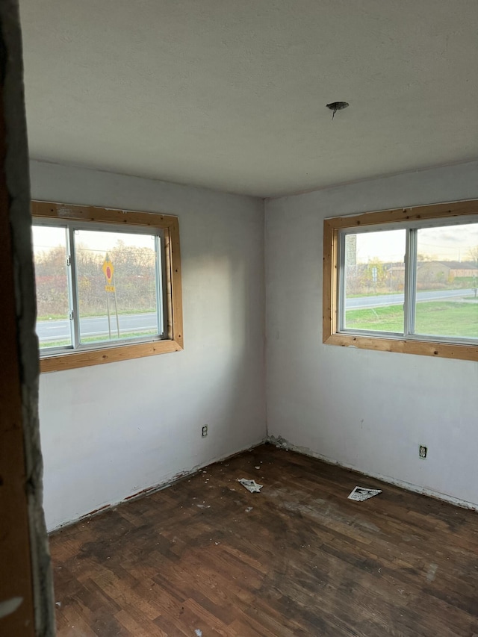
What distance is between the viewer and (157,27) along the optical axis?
1.39m

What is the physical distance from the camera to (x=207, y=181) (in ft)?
12.0

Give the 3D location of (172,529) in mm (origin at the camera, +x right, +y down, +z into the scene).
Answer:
(-468, 1492, 3057)

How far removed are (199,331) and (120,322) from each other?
787 mm

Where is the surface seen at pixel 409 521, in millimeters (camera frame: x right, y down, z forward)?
(1225, 1458, 3096)

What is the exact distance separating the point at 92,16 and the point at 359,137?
1.66 meters

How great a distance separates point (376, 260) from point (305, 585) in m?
2.52

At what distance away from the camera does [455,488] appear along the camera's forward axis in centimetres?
332

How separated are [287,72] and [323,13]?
1.24 feet

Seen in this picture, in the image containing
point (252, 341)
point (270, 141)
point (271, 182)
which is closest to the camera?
point (270, 141)

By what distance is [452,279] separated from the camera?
10.7 feet

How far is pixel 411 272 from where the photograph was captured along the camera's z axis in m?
3.50

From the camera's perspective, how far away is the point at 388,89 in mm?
1869

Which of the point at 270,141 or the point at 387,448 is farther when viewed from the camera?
the point at 387,448

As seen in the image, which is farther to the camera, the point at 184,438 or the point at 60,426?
the point at 184,438

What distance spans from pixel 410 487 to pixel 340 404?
2.88ft

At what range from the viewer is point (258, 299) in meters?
4.53

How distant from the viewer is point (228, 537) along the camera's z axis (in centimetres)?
296

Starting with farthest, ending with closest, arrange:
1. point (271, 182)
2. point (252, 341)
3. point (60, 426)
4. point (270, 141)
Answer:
point (252, 341), point (271, 182), point (60, 426), point (270, 141)

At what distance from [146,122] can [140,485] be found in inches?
109

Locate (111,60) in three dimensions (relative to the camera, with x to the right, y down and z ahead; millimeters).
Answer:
(-470, -954, 1593)

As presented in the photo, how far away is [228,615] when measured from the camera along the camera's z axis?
2.26 meters
